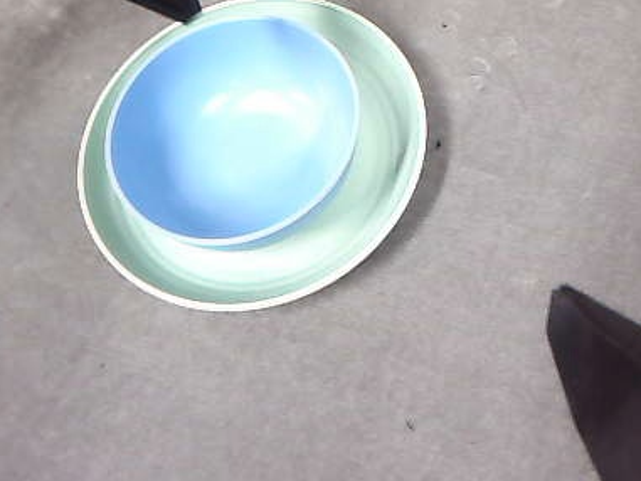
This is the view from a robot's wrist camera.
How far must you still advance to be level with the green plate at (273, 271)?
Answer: 24.8 cm.
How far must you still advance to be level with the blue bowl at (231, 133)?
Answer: 31.6 cm.
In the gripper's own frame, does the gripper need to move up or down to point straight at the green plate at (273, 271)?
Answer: Down.
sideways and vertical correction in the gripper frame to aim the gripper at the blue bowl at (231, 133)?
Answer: Left by 2.3 cm; down by 9.3 cm.
